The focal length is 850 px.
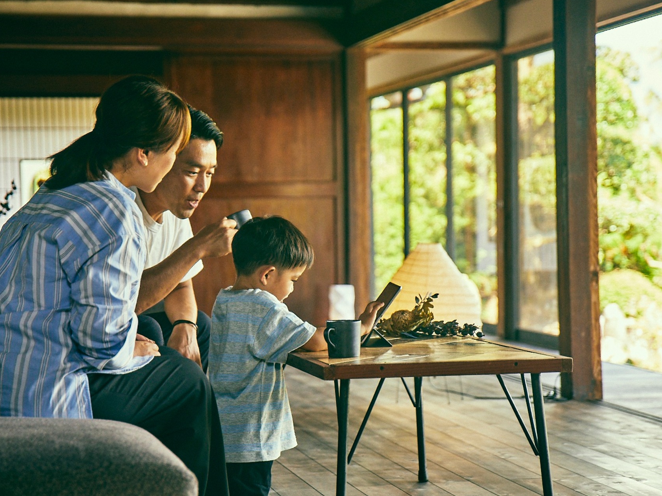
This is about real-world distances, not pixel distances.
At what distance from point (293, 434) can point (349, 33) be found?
174 inches

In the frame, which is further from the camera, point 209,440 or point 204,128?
point 204,128

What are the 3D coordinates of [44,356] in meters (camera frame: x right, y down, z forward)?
(-0.47, 0.18, 1.36)

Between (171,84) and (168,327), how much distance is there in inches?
142

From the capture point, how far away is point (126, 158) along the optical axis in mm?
1627

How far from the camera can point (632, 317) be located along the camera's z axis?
17.5 ft

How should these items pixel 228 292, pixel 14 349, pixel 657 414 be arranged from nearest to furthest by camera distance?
pixel 14 349 → pixel 228 292 → pixel 657 414

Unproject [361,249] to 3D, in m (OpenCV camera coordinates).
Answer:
(0.22, 0.01, 6.12)

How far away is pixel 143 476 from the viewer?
3.65ft

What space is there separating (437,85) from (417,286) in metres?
4.01

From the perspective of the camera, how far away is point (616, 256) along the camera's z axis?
550cm

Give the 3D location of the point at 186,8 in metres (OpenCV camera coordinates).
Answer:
(-1.00, -1.66, 5.82)

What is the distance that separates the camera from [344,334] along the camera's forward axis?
200 cm

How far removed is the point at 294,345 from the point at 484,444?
1.39 m

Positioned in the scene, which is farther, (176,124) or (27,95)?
(27,95)

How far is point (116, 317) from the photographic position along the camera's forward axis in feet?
4.58

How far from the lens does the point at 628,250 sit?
213 inches

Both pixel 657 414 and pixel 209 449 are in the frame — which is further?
pixel 657 414

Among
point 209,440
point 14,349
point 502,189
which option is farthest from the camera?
point 502,189

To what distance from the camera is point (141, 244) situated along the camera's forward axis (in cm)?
149

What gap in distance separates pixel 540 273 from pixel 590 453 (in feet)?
10.2

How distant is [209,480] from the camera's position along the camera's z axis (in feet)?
5.65

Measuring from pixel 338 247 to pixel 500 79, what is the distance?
1717 mm
